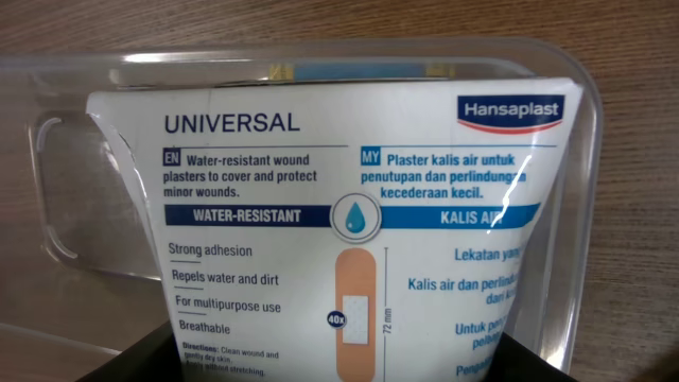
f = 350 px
**Question:** how far left-right is the container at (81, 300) relative to the hand
**Answer:** left: 19.2 cm

**Question:** The container — depth?
**Answer:** 25.5 cm

